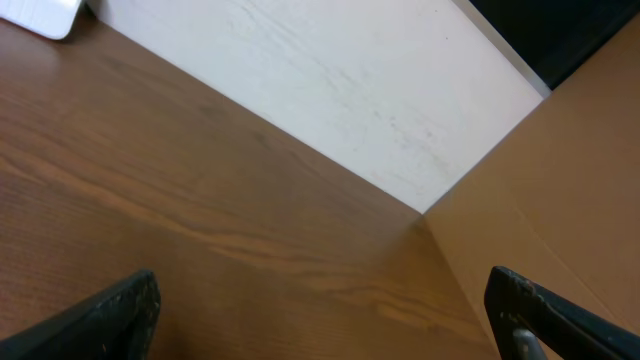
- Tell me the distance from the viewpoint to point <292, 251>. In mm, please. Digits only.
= 373
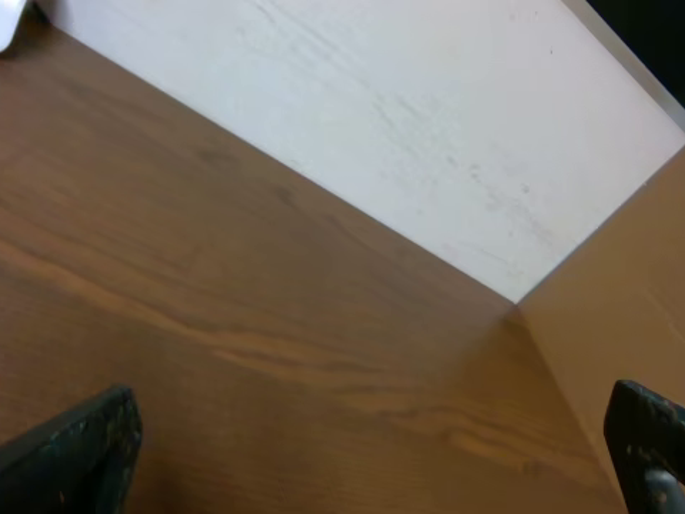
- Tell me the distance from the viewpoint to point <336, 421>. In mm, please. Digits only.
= 328
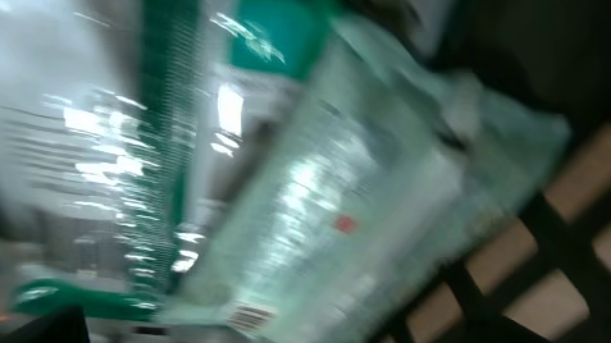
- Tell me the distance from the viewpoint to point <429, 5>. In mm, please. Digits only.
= 112
